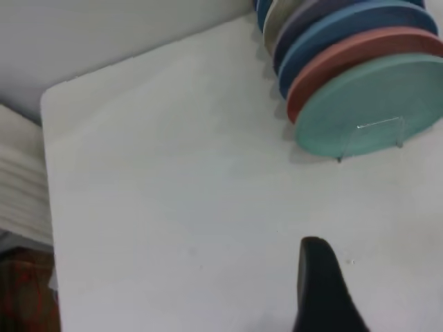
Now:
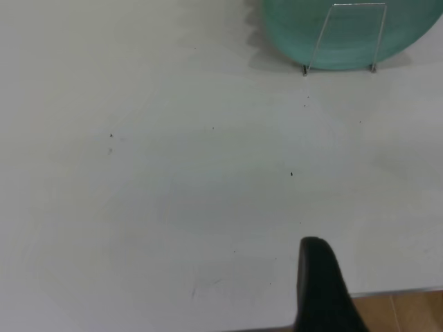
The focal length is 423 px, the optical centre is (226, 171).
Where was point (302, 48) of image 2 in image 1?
[334, 148]
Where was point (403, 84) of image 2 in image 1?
[430, 153]
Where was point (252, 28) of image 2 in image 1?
[283, 123]
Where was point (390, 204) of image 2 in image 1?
[437, 275]
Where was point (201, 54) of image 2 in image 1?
[245, 159]
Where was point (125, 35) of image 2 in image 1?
[177, 154]
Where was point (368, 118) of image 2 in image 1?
[404, 195]
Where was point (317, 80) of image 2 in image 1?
[351, 165]
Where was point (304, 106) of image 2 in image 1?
[345, 193]
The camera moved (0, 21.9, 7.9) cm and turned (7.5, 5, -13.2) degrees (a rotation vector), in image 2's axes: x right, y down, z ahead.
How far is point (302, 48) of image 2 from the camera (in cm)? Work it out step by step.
Match in image 1: (334, 148)
Lens distortion: small
With the camera's turn undone = (334, 148) rotated by (-7.5, -5, 13.2) degrees = (292, 224)
Parallax in y = 224 - 48 = 176 px
Pixels from centre = 224 - 171 = 53 px
Depth = (focal length × move down - pixels from centre × move ahead) / parallax = (423 × 21.9 - 53 × 7.9) / 176 = (9263.7 - 418.7) / 176 = 8845 / 176 = 50.3 cm
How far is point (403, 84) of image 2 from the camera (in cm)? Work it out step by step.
Match in image 1: (430, 153)
Lens distortion: small
With the camera's turn undone = (430, 153) rotated by (-7.5, -5, 13.2) degrees = (381, 249)
Parallax in y = 249 - 84 = 165 px
Pixels from centre = 249 - 171 = 78 px
Depth = (focal length × move down - pixels from centre × move ahead) / parallax = (423 × 21.9 - 78 × 7.9) / 165 = (9263.7 - 616.2) / 165 = 8647.5 / 165 = 52.4 cm
